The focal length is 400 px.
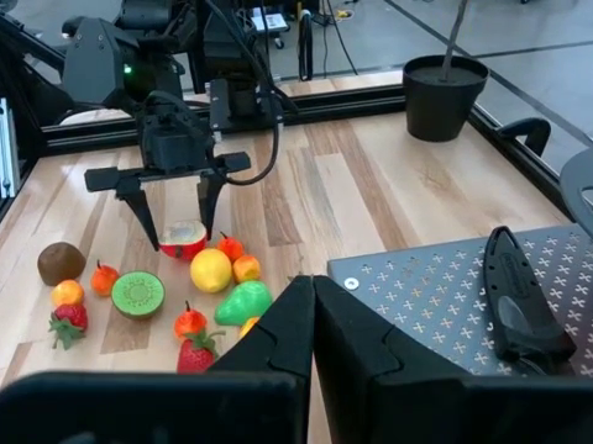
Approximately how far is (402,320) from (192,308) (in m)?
0.248

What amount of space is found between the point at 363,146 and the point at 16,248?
0.511 meters

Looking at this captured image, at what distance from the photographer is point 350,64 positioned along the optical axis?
3.179 metres

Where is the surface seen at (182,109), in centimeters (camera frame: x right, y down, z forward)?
(-12.0, -11.8, 41.3)

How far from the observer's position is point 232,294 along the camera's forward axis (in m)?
0.401

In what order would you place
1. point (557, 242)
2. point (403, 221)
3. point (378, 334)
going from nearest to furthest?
point (378, 334) → point (557, 242) → point (403, 221)

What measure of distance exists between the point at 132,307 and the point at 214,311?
0.080 metres

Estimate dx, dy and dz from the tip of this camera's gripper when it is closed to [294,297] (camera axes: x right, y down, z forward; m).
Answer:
(-0.005, -0.002, -0.022)

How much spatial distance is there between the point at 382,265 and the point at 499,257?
2.79 inches

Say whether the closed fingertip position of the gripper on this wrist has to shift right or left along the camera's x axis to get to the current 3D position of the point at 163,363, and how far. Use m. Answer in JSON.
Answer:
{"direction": "left", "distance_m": 0.129}

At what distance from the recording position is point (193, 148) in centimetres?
39.7

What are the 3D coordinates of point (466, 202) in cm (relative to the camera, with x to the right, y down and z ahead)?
(21.8, -2.5, 52.9)

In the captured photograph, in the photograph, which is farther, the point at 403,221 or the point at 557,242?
the point at 403,221

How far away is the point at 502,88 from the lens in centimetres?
281.4

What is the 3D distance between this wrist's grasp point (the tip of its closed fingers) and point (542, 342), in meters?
0.159

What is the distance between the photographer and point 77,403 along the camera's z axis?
0.109 ft

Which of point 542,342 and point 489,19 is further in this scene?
point 489,19

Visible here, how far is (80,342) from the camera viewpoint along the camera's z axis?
1.260 feet

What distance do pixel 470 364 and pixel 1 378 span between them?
0.400 metres

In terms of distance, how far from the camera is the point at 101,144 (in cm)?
66.7

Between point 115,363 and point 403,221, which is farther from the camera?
point 403,221

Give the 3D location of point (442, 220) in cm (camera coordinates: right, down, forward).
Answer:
(17.9, -0.2, 50.4)

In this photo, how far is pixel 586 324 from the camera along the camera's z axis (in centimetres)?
23.1

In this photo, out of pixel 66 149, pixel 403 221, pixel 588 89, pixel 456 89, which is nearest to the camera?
pixel 403 221

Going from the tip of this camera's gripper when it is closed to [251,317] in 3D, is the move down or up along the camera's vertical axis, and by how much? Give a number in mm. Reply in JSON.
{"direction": "down", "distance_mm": 75}

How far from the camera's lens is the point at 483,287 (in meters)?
0.252

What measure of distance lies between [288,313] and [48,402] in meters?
0.050
